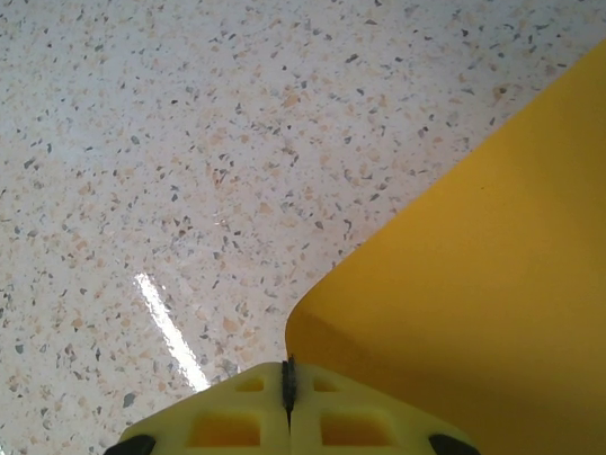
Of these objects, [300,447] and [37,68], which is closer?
[300,447]

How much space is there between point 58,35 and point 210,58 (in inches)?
2.97

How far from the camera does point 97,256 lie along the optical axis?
15.2 centimetres

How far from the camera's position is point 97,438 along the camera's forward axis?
0.137 metres

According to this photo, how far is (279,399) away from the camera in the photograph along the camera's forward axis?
0.074 m

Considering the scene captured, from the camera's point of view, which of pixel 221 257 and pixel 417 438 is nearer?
pixel 417 438

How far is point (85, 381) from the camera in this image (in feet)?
0.468

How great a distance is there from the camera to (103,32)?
0.175 m

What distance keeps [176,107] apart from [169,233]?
47mm

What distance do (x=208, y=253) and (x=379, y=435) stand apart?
0.285ft

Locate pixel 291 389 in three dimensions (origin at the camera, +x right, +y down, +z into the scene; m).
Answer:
(-0.002, 0.028, 0.077)

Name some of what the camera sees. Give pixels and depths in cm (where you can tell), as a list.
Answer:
- sheet [508,287]
- speckled tabletop [148,118]: 16.0 cm

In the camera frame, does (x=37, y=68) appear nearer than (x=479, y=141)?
No

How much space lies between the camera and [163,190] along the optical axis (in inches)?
5.98

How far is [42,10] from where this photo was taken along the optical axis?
18.6cm

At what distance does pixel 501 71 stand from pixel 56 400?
17.7 cm

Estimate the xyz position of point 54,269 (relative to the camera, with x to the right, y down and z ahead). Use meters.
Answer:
(-0.090, 0.015, 0.155)

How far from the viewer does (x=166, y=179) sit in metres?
0.153
